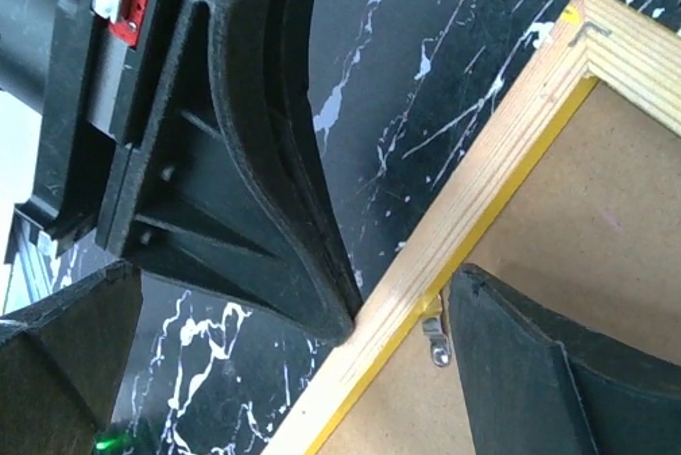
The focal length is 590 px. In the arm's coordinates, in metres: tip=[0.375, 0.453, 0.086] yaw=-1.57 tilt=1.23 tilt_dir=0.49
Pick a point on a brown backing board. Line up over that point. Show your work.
Brown backing board: pixel (631, 238)
Going straight down, the gripper lands at: (409, 272)
Error right in the image ≈ 0.061 m
Error up in the image ≈ 0.008 m
Image right, in the arm's axes = (cos(yaw), sin(yaw)) = (cos(-1.57), sin(-1.57)) = (0.001, -1.000)
Image up, in the arm's axes = (-sin(yaw), cos(yaw)) = (1.000, 0.001)
Move = error right × image right + error up × image up = 0.061 × (0.001, -1.000) + 0.008 × (1.000, 0.001) = (0.008, -0.061) m
Goal = tip + move = (0.375, 0.453) + (0.008, -0.061) = (0.383, 0.392) m
Length of the move = √(0.008² + (-0.061)²) = 0.062 m
Lined up to begin with (within 0.02 m)? 0.062 ≥ 0.02, so no
